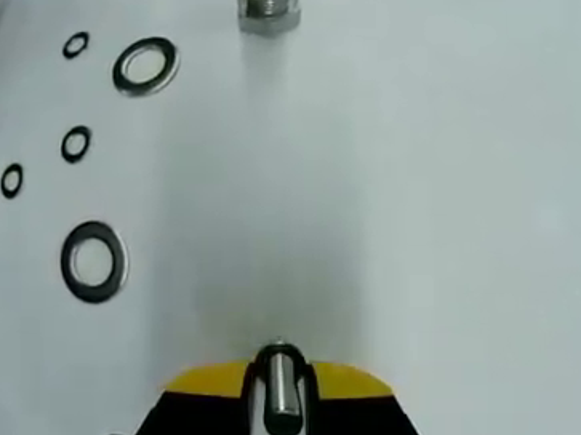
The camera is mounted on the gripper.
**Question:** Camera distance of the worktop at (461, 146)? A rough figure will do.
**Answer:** approx. 15 cm

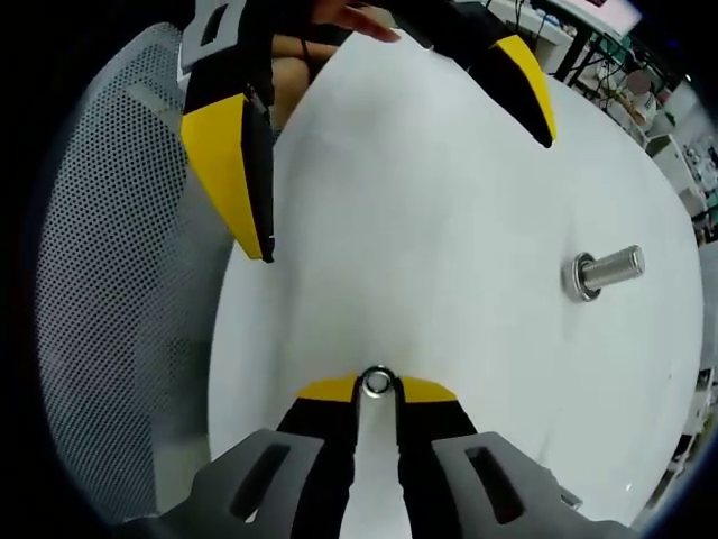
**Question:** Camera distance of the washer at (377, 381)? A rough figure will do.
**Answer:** approx. 12 cm

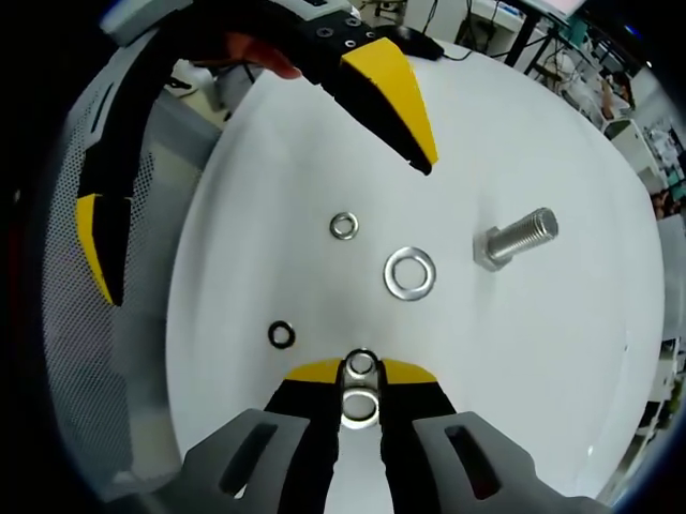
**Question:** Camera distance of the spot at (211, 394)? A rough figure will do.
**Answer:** approx. 13 cm

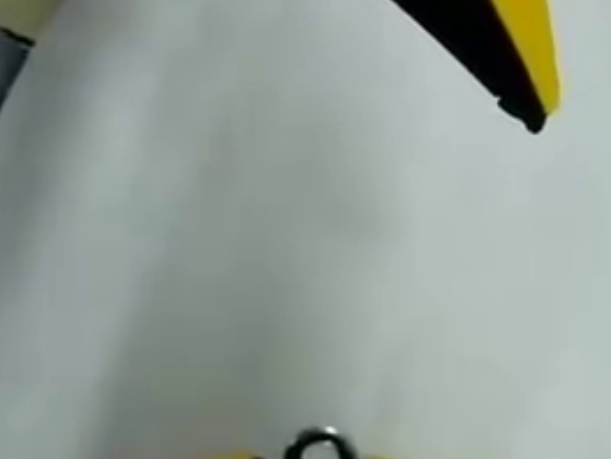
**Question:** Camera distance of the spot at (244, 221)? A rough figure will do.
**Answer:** approx. 14 cm

